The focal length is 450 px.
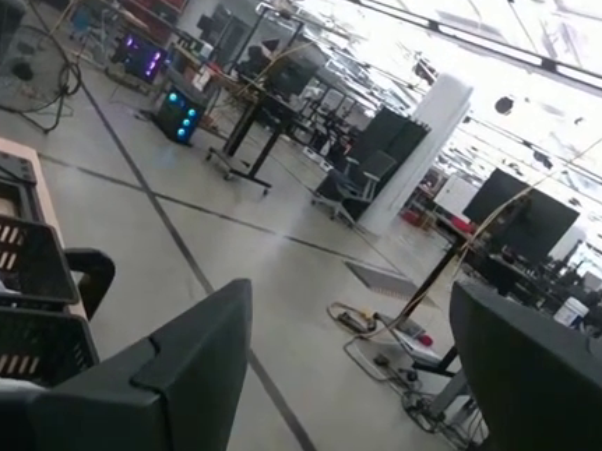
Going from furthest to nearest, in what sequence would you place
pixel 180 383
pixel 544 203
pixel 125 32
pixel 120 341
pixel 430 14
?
pixel 430 14
pixel 125 32
pixel 544 203
pixel 120 341
pixel 180 383

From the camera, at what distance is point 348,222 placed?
5172mm

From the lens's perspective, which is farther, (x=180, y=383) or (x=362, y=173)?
(x=362, y=173)

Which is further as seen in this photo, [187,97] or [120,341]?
[187,97]

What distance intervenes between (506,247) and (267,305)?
1.493 m

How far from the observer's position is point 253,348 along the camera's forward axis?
84.66 inches

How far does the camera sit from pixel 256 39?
4.774m

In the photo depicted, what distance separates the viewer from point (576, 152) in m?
4.432

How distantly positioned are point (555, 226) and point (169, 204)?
2.471 meters

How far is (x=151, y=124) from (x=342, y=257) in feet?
7.469

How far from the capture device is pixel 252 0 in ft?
15.394

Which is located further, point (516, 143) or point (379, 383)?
point (516, 143)

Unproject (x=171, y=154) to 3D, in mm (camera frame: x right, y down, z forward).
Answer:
(-1159, -636, 4084)

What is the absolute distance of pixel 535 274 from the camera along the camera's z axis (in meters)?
2.596

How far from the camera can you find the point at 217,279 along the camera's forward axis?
257.5cm

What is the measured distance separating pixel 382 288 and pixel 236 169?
71.05 inches

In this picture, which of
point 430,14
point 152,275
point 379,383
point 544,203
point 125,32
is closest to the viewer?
point 152,275

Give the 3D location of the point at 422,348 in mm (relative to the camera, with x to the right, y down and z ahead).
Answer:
(801, 810, 3000)

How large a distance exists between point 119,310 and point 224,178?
2.574m

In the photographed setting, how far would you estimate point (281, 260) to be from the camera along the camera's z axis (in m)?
3.371

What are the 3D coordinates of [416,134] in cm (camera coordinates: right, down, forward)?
(119.7, -93.8, 468.2)

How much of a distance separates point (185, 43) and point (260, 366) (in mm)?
3734

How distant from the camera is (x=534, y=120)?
4617mm
